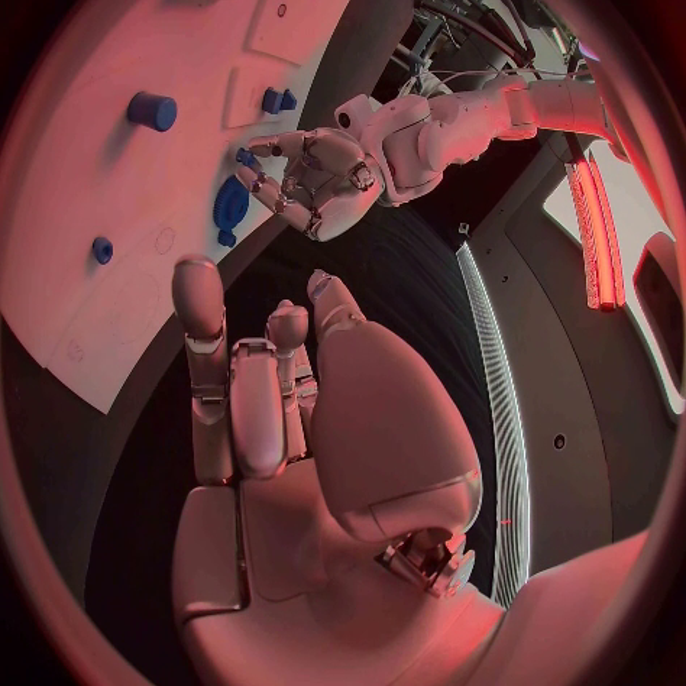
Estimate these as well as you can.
From this vantage point, how far off is the spot at x=185, y=196? Roughly is fine.
Answer: Looks like 0.13 m.
Estimate how far from the lens the spot at x=225, y=201 is. Roughly is fine.
Answer: The camera is 0.17 m from the spot at x=225, y=201.
From the camera's point of view, is the spot at x=216, y=256 more than 0.4 m away?
Answer: No
depth of the spot at x=191, y=236
Roughly is fine.
Answer: Close to 0.16 m.
the depth at the spot at x=209, y=178? Roughly is fine.
Answer: About 0.14 m.
Find the distance between the spot at x=210, y=198 and the camera. Roughly is fine.
Answer: It's 0.16 m away.
